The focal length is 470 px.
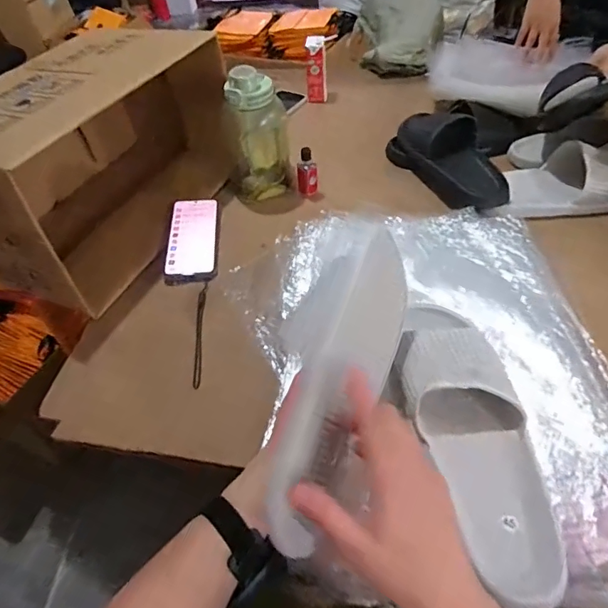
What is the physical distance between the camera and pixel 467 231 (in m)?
0.672

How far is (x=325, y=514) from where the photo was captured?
366 mm

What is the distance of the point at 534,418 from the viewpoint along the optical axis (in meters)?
0.519

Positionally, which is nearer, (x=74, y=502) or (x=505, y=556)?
(x=505, y=556)

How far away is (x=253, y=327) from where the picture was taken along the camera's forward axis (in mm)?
639

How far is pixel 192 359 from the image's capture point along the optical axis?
2.052 ft

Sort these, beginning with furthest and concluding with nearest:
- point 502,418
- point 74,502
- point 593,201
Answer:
point 74,502
point 593,201
point 502,418

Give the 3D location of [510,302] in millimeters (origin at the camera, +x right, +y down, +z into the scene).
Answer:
(255, -9, 598)

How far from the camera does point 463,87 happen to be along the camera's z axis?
99.7cm

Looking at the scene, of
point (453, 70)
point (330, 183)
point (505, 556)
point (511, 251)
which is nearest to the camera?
point (505, 556)

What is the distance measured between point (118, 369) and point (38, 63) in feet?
1.709

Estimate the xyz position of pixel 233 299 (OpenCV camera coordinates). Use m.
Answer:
(-0.101, -0.014, 0.673)

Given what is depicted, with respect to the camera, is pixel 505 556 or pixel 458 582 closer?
pixel 458 582

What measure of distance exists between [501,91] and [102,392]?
98.1 cm

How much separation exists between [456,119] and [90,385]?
2.273 ft

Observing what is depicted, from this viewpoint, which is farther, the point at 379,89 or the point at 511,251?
the point at 379,89

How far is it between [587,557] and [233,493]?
1.037 feet

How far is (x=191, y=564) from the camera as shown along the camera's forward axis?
16.92 inches

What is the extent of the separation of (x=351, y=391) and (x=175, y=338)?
12.49 inches

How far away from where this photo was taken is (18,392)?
1.060 meters

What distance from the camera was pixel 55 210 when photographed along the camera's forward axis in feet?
2.845

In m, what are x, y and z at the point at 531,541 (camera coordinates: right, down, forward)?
(0.192, 0.194, 0.450)

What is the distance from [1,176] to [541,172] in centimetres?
79.9
